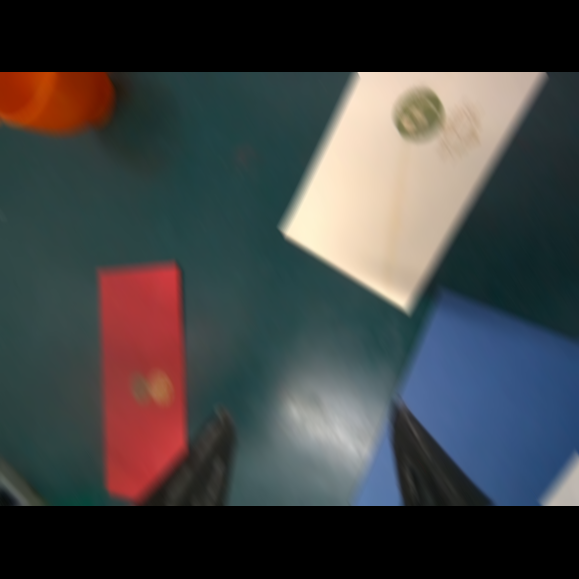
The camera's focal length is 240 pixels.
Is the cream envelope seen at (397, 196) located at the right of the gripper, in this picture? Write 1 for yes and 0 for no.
1
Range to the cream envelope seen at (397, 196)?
17 centimeters
